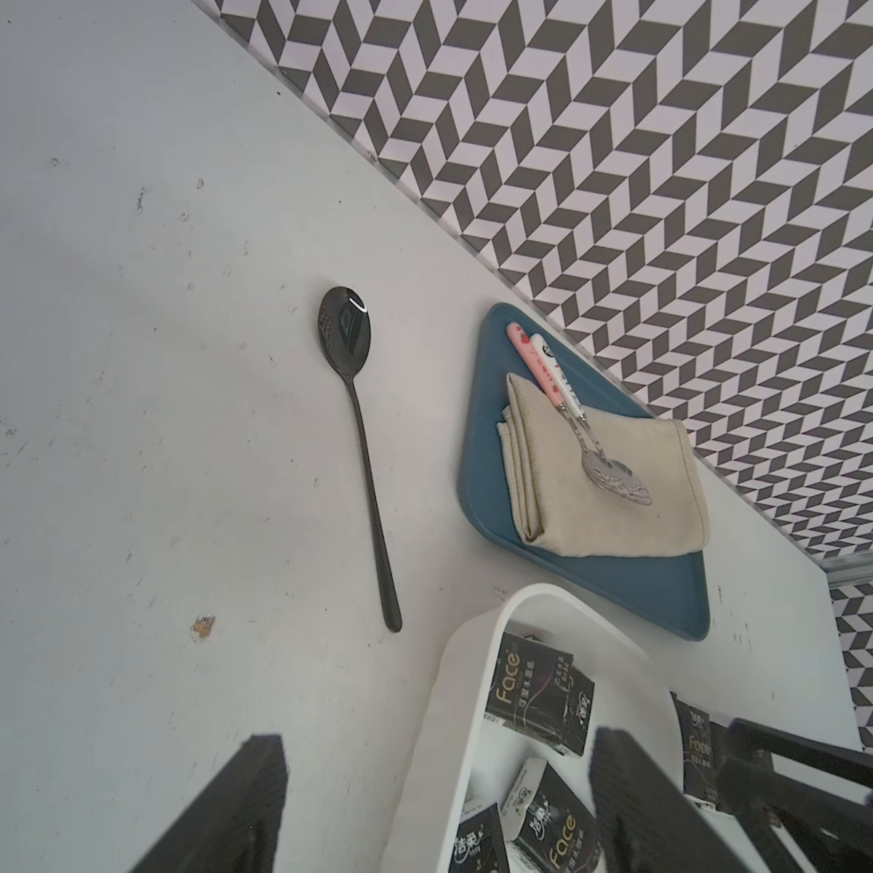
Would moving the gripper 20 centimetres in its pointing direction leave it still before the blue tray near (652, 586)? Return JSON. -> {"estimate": true}
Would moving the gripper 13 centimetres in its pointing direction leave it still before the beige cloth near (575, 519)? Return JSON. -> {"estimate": true}
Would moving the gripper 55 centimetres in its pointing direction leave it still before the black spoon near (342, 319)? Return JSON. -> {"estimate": false}
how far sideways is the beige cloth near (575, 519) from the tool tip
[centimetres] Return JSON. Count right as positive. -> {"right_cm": 13.7}
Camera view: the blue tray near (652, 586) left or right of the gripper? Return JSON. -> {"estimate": "right"}
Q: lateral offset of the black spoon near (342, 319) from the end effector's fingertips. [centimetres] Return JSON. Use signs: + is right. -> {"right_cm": -4.3}
